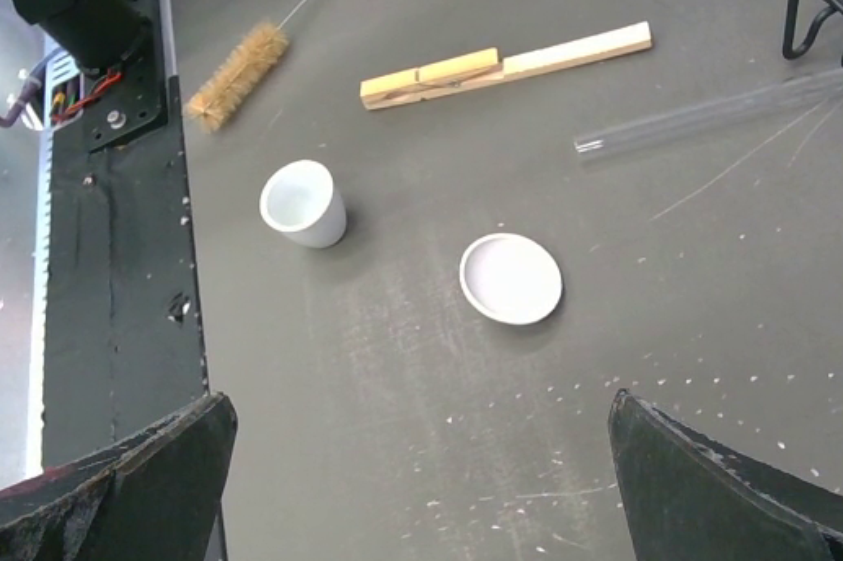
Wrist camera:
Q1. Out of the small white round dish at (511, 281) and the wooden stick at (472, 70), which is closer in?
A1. The small white round dish

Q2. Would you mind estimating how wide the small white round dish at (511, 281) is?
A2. 52 mm

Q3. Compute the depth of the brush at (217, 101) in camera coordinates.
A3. 441 mm

